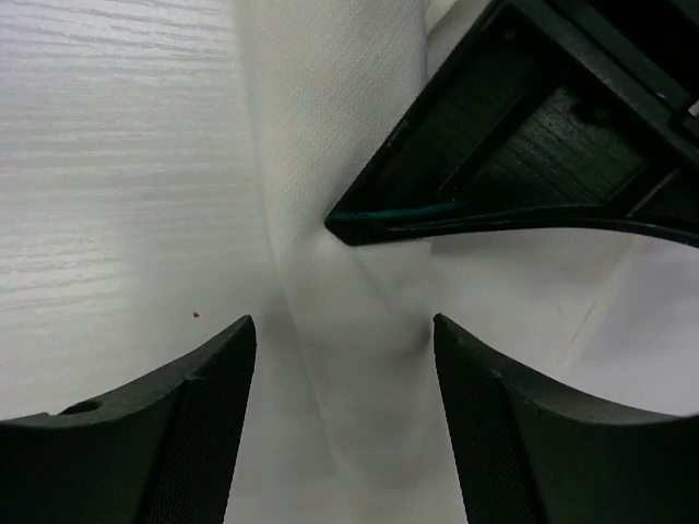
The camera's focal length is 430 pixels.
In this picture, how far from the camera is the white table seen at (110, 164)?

Approximately 5.2 in.

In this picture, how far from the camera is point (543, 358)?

Approximately 8.0 in.

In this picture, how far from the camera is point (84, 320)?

Approximately 5.5 in.

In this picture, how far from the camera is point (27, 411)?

Approximately 5.5 in.

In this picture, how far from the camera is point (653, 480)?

Approximately 1.9 in.

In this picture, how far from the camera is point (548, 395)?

Approximately 3.1 in.

